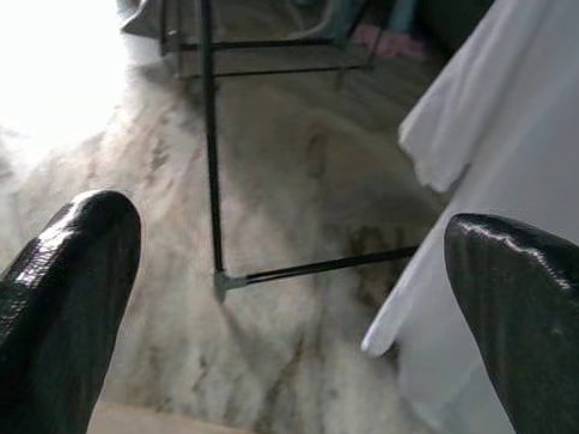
1. For this image, is the camera closer to the spot at pixel (129, 366) or not, when compared with the spot at pixel (20, 287)? Return a boolean.
False
2. Are the camera and the spot at pixel (168, 181) separated by more than 50 centimetres? Return a boolean.
True
3. Does the spot at pixel (83, 379) fall at a range of less than 3 centimetres from the camera? Return a boolean.
False
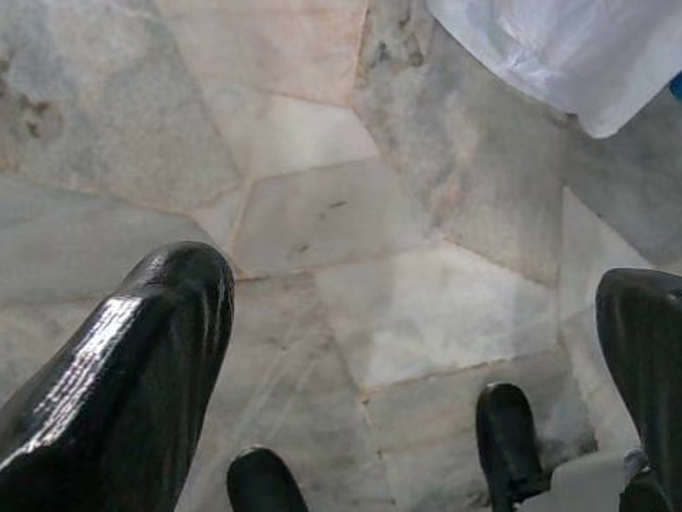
4. Are the camera and the spot at pixel (256, 375) separated by more than 40 centimetres? Return a boolean.
True
5. Does the spot at pixel (117, 401) fall at a range of less than 3.2 centimetres from the camera? Return a boolean.
False
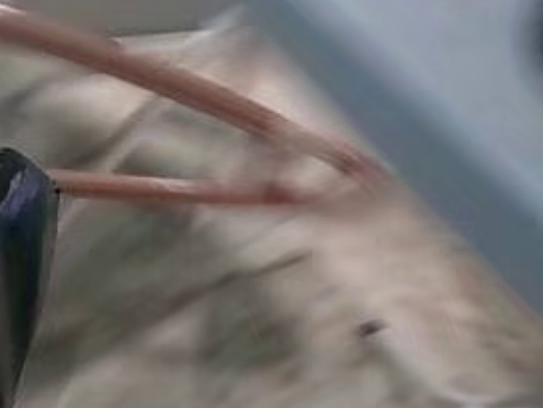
6. Are the camera and the spot at pixel (329, 36) separated by more than 90 centimetres? Return a boolean.
False
7. Does the spot at pixel (26, 279) fall at a range of less than 5 centimetres from the camera? Return a boolean.
False
